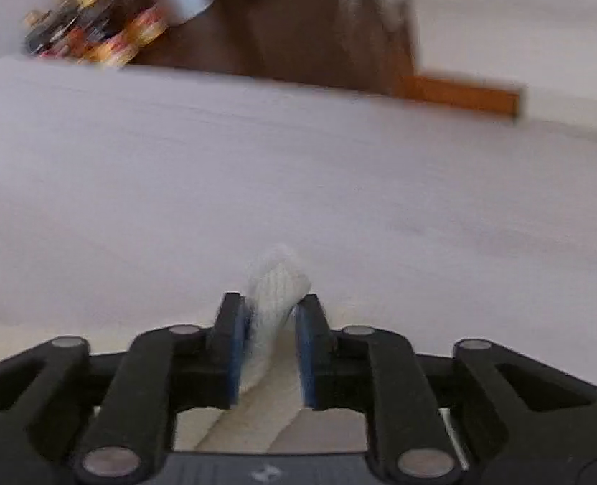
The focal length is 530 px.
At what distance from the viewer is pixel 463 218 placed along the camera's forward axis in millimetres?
212

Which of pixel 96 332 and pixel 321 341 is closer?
pixel 321 341

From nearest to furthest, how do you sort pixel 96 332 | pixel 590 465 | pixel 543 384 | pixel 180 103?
pixel 590 465, pixel 543 384, pixel 96 332, pixel 180 103

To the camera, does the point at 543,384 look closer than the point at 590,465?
No

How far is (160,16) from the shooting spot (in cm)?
189.9

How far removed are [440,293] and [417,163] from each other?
0.237 ft

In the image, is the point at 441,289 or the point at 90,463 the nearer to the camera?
the point at 90,463

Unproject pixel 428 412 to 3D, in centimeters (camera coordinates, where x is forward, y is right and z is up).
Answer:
(7.1, 1.8, -2.4)

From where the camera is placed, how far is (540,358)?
0.164m

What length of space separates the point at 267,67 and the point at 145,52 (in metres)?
0.589

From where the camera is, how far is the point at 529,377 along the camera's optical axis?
79 mm

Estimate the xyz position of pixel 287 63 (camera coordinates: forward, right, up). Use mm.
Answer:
(1586, -32, 551)

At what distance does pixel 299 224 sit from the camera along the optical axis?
23.5cm

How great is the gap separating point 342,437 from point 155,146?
0.214 metres

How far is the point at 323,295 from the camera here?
0.207 meters

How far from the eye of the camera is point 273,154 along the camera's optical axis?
0.271m

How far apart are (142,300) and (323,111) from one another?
14.0cm

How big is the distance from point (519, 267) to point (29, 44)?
1961 millimetres

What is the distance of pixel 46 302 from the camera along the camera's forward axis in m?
0.241

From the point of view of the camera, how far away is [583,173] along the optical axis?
20.4 cm

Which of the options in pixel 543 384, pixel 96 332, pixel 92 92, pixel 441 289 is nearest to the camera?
pixel 543 384

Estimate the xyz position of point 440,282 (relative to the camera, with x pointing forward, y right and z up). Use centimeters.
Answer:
(19.5, 5.3, -1.5)

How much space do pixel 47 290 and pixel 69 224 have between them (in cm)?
4.7
